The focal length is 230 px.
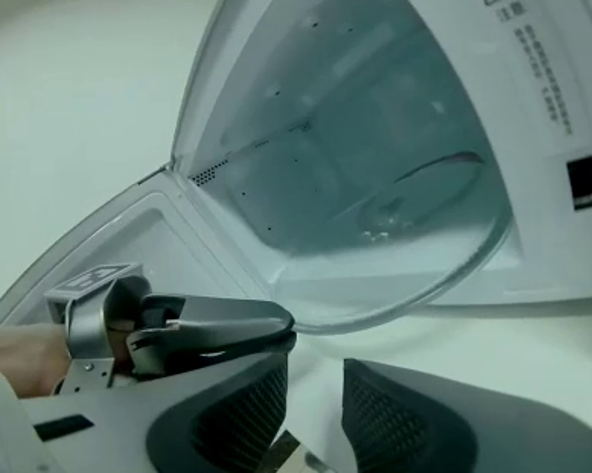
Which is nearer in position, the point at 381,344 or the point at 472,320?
the point at 472,320

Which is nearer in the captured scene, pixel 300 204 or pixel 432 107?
pixel 432 107

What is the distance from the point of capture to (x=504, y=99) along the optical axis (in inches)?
2.22

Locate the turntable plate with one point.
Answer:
[369, 239]

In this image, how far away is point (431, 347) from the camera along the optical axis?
138 mm

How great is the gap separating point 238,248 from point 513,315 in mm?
293

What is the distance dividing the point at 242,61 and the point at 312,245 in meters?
0.25

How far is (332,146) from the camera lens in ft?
1.38

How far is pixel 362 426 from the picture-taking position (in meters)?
0.08

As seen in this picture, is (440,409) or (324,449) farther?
(324,449)

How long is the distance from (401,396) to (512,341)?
103 millimetres

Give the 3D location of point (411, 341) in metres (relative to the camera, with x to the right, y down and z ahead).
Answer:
(0.088, 0.081, 0.153)

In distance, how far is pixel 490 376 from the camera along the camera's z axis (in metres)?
0.09

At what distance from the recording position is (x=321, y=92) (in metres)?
0.33

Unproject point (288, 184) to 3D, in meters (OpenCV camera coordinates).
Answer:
(-0.013, -0.086, 0.380)

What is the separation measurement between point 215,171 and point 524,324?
0.35 meters

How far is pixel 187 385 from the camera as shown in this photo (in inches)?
2.72

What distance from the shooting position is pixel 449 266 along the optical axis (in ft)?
0.40
